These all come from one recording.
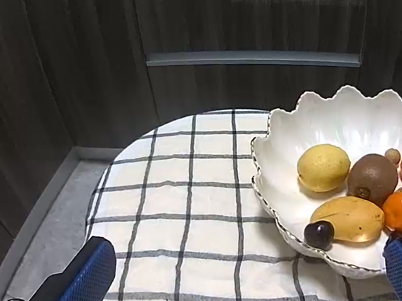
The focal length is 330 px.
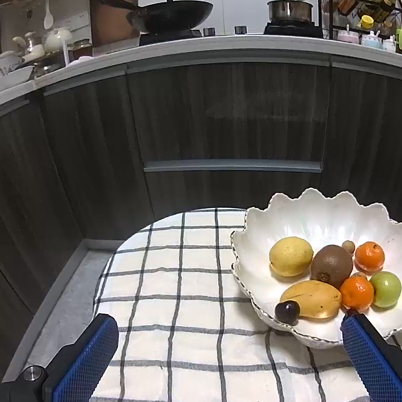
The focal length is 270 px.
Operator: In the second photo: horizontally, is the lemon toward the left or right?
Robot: right
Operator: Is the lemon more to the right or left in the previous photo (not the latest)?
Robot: right
